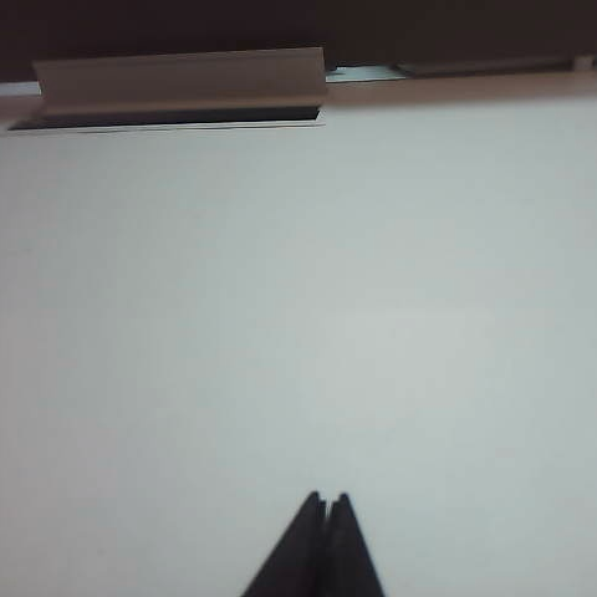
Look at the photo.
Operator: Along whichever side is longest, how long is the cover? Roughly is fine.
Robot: 37 centimeters
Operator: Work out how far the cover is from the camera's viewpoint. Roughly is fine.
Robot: 71 centimeters
